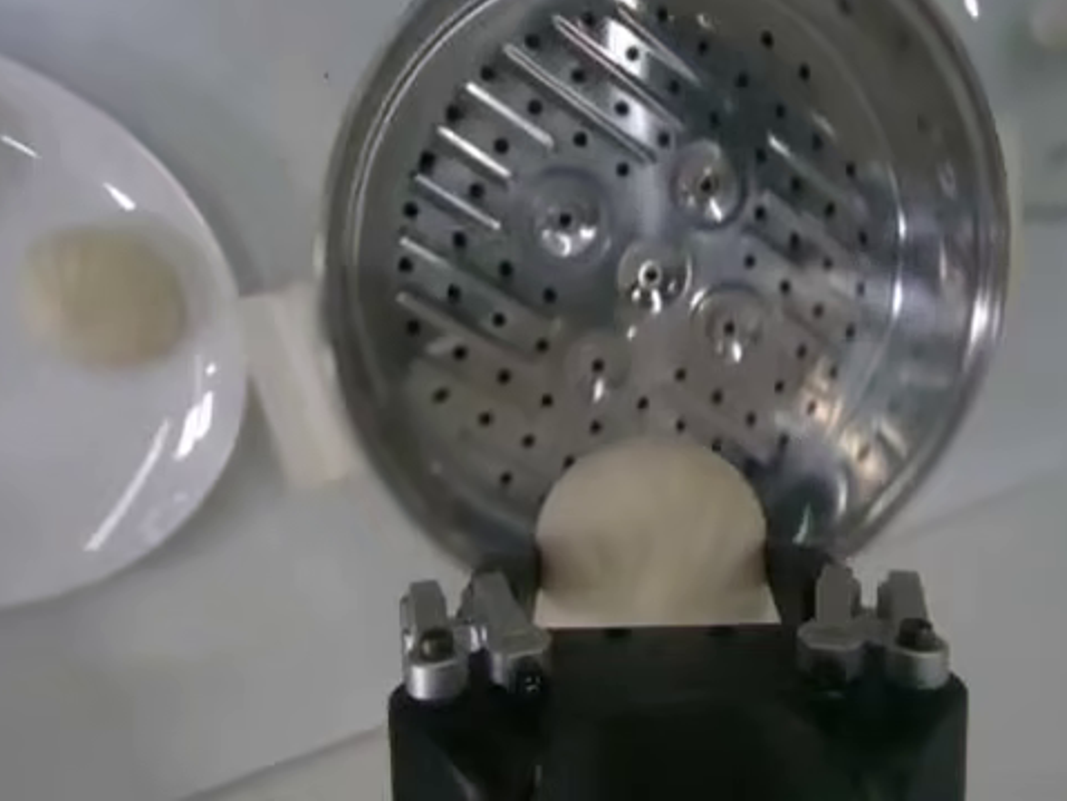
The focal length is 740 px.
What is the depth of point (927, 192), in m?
0.363
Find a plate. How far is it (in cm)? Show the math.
Pixel: (74, 458)
Opposite edges: (81, 101), (81, 585)
Apparent span = 585 - 101 = 484 px
Physical span ≈ 28.4 cm
Distance from the camera = focal length * physical span / apparent span = 740 * 28.4 / 484 = 43.4 cm
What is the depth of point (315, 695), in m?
0.529
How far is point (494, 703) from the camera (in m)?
0.151
